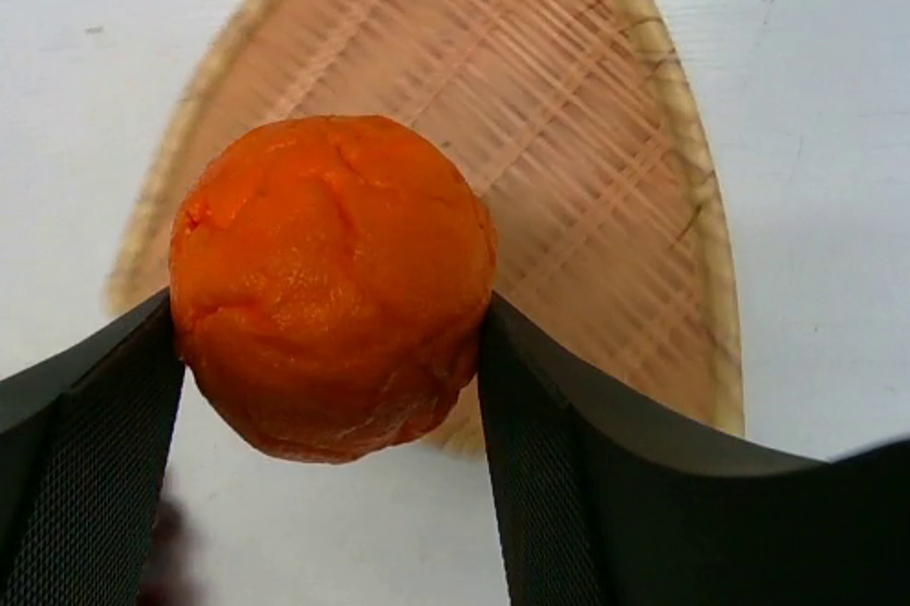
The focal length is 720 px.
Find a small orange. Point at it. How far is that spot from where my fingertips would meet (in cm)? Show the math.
Where the fingertips would meet: pixel (330, 305), depth ≈ 14.9 cm
Small orange: pixel (334, 242), depth ≈ 11.7 cm
Forward = object depth - fingertip depth = 11.7 - 14.9 = -3.2 cm
Right of the fingertips ≈ 0.2 cm
Down from the fingertips ≈ -1.4 cm
Straight-line distance = √(forward² + right² + down²) = √((-3.2)² + 0.2² + (-1.4)²) = 3.5 cm
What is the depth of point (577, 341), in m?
0.255
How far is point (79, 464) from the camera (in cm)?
9.2
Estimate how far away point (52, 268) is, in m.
0.314
